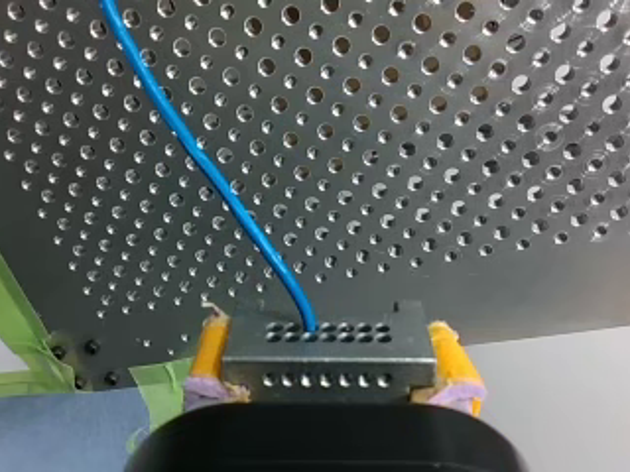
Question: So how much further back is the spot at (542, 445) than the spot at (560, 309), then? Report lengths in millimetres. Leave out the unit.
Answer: 63

